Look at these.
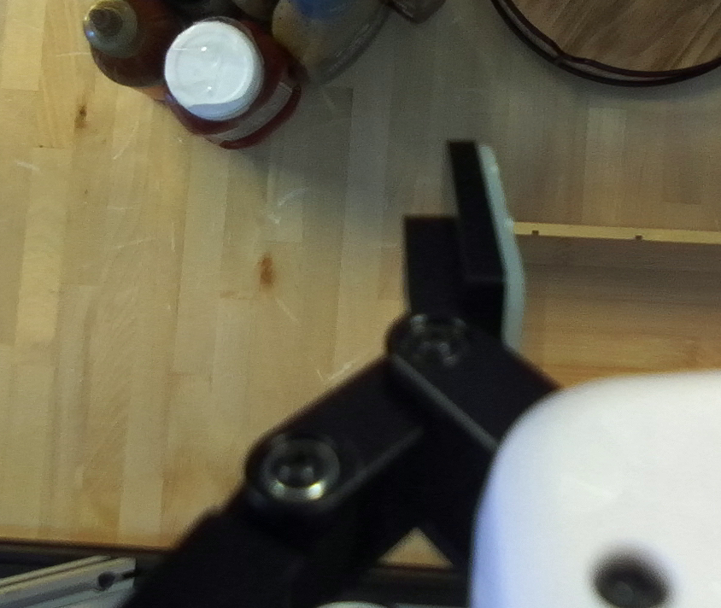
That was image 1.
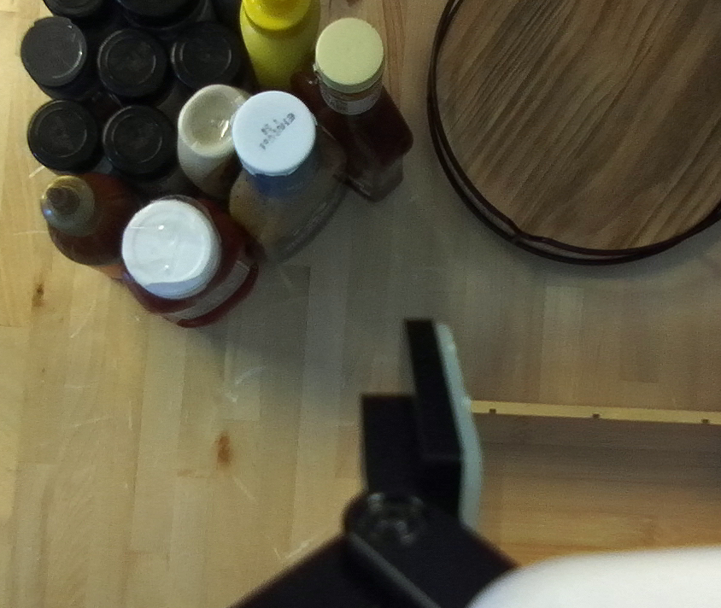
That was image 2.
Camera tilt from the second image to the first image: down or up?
Down.
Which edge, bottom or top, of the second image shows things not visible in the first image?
Top.
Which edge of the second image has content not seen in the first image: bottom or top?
Top.
